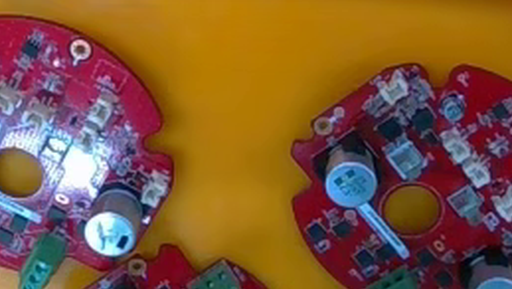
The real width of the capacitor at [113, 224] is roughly 1.6 cm.
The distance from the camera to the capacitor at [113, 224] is 23.5 cm.
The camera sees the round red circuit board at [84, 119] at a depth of 24.1 cm.
